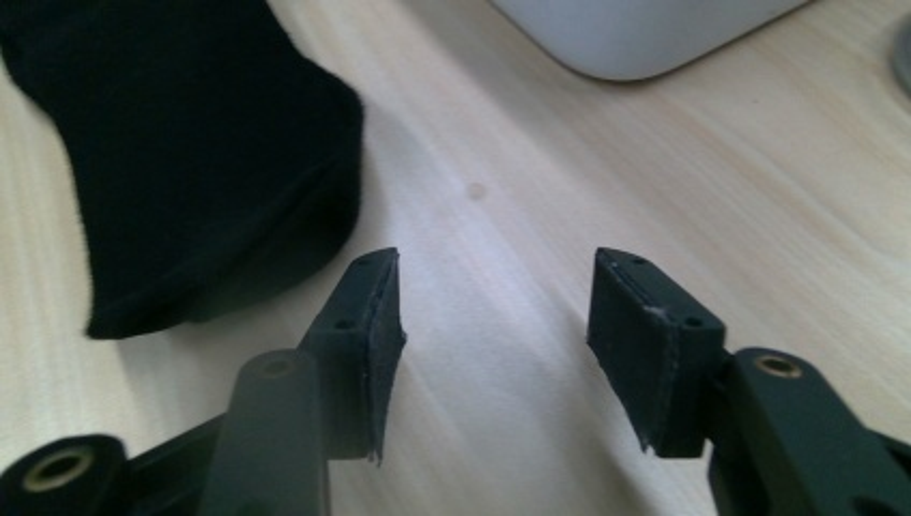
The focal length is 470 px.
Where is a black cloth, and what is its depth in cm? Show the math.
Position in the image: (209, 127)
Edge pixels: (73, 169), (346, 86)
Size in the image = √((346 − 73)² + (169 − 86)²) = 285 px
Physical size ≈ 9.1 cm
Depth = focal length × physical size / size in the image = 470 × 9.1 / 285 = 15.0 cm
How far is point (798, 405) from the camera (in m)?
0.06
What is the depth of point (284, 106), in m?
0.15
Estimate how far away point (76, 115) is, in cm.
15.8
